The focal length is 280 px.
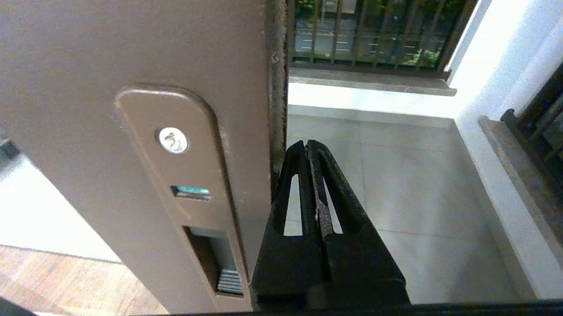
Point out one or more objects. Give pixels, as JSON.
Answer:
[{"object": "recessed handle", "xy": [211, 256]}, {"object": "black-barred window", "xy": [369, 35]}, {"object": "white ledge", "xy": [506, 206]}, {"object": "lock plate", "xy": [173, 140]}, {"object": "tiled balcony floor", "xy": [409, 184]}]

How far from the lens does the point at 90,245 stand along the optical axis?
1227 mm

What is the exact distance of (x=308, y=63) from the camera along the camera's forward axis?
192.9cm
